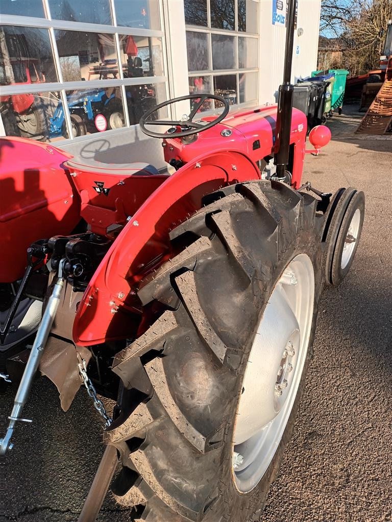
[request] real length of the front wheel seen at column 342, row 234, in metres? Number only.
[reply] 0.63
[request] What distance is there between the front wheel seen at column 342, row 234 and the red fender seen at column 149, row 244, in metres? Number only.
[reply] 1.64
